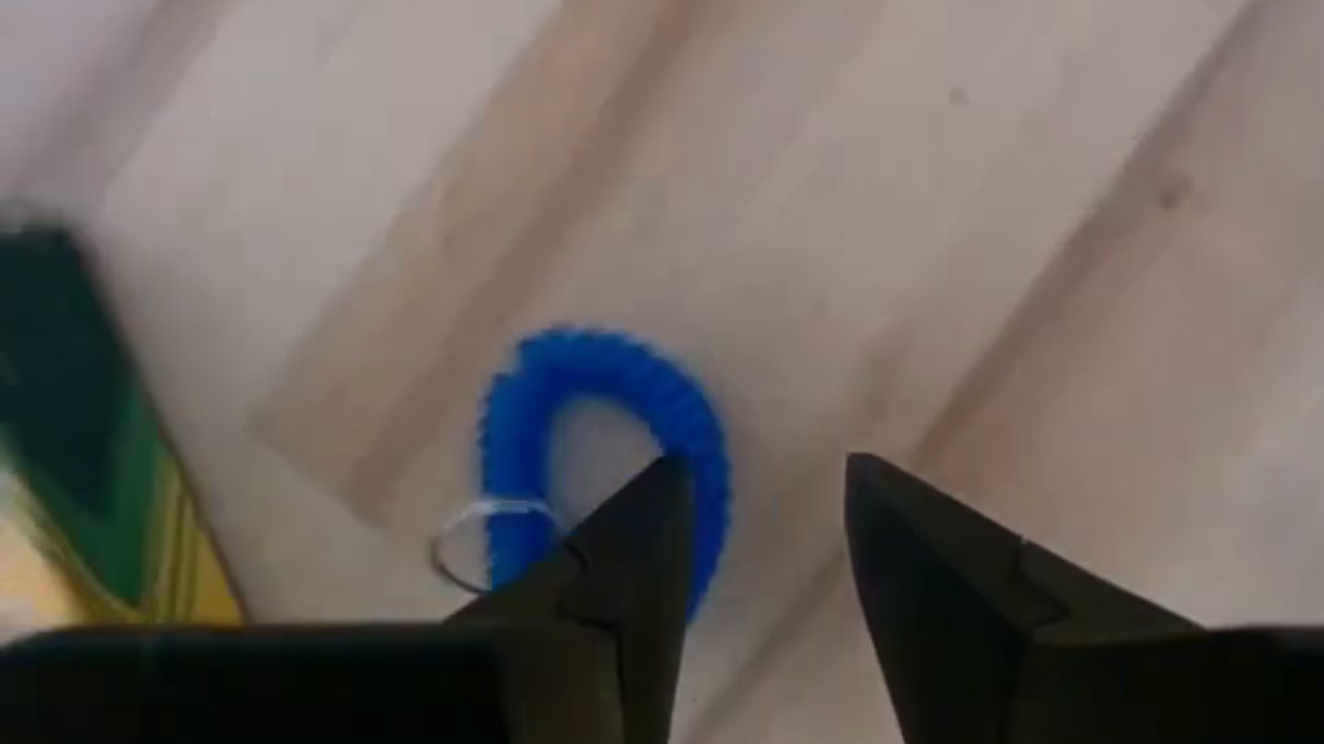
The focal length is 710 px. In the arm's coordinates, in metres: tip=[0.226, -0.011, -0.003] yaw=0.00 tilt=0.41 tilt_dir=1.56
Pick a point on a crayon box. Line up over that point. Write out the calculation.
Crayon box: at (88, 448)
Where the gripper would land: (769, 484)
Gap right in the picture ≈ -0.105 m
Gap up in the picture ≈ 0.006 m
Picture right, in the arm's axes = (cos(yaw), sin(yaw)) = (cos(0.00), sin(0.00)) = (1.000, 0.000)
Picture up, in the arm's axes = (-sin(yaw), cos(yaw)) = (0.000, 1.000)
Move = gap right × picture right + gap up × picture up = -0.105 × (1.000, 0.000) + 0.006 × (0.000, 1.000) = (-0.105, 0.006) m
Target = tip + move = (0.226, -0.011) + (-0.105, 0.006) = (0.121, -0.005) m
Distance to move = √((-0.105)² + 0.006²) = 0.105 m
Lined up before moving (within 0.02 m)? 0.105 ≥ 0.02, so no
